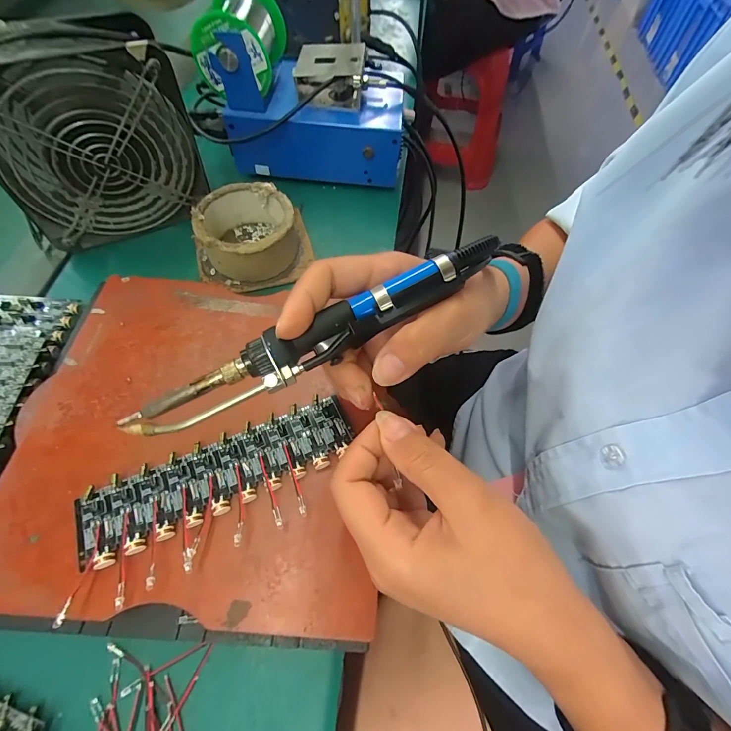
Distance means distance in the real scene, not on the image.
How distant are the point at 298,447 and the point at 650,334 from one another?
0.211m

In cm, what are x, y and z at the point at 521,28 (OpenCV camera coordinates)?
(46.5, -100.6, 112.2)

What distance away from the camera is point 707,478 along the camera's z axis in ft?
0.569

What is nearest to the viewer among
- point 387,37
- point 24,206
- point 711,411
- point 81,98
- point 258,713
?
point 711,411

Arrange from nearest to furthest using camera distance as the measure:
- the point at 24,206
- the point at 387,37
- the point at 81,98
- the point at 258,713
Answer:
the point at 258,713
the point at 81,98
the point at 24,206
the point at 387,37

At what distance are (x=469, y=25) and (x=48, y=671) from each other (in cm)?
152.4

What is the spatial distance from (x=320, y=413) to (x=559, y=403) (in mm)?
151

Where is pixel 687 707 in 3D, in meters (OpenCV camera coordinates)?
(0.142, 0.151, 0.165)

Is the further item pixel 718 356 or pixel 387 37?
pixel 387 37

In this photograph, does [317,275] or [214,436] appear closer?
[317,275]

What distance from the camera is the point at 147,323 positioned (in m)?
0.285

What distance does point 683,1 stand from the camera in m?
1.804

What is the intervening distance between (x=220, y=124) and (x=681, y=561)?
1.648 feet

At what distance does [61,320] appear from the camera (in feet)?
1.043

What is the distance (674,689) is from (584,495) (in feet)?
0.283

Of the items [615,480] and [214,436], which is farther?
[214,436]

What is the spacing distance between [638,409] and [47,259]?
484 mm

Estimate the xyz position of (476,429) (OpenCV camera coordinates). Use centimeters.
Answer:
(11.3, 6.5, 38.3)

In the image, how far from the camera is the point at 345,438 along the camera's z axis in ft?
0.807

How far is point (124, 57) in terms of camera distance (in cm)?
26.5

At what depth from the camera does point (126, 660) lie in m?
0.214

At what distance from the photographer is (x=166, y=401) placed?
18.3cm

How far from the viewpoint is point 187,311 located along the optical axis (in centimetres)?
29.2
